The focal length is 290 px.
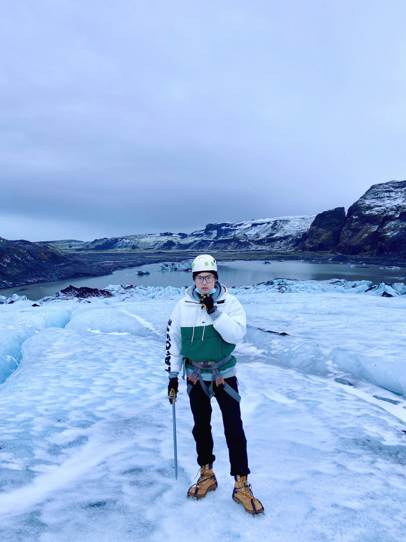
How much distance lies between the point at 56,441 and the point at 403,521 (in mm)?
3672

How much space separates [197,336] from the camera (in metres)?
2.65

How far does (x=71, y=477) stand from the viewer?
297cm

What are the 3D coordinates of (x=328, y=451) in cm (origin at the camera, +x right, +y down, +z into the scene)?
(150, 216, 349)

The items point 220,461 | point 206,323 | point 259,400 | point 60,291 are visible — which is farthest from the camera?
point 60,291

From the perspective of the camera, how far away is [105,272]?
254ft

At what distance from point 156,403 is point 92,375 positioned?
185cm

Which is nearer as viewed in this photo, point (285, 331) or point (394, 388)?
point (394, 388)

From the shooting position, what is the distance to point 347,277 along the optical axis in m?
53.8

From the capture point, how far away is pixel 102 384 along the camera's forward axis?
18.4 ft

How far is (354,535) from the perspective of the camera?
7.43 feet

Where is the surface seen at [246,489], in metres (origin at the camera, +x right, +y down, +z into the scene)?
(0.37, 1.86, 2.48)

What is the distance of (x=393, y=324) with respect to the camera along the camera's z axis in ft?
31.3

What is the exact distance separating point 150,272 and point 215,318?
7812 centimetres

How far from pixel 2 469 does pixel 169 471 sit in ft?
5.52

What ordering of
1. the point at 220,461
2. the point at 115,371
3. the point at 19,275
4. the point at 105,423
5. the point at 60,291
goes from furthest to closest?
1. the point at 19,275
2. the point at 60,291
3. the point at 115,371
4. the point at 105,423
5. the point at 220,461

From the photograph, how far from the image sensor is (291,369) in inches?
284

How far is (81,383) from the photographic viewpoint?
550cm

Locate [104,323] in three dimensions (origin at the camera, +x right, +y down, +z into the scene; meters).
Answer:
(-4.38, 2.34, 13.00)

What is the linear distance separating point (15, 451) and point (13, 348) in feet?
20.9

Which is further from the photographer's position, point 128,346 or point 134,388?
point 128,346

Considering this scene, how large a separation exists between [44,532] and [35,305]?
19463 mm

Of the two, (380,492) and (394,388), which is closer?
(380,492)
